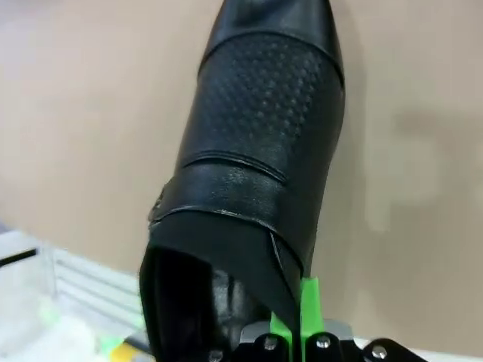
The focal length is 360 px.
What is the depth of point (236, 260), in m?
0.11
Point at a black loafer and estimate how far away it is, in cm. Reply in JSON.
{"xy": [235, 216], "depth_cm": 11.8}
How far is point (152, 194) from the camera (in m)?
0.29
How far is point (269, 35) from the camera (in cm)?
15.1
